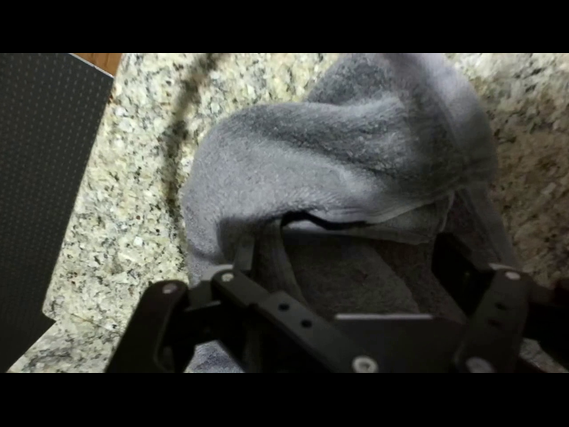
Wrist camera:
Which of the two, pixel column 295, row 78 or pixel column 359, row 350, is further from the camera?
Pixel column 295, row 78
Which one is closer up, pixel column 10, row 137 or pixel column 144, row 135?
Pixel column 144, row 135
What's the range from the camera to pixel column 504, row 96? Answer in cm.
About 24.4 cm
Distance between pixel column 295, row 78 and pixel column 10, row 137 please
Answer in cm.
About 131.6 cm
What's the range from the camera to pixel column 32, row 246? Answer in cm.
About 129.5 cm
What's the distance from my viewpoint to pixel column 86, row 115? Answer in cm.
About 106.8 cm
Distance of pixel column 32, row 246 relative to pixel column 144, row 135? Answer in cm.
About 137.2 cm
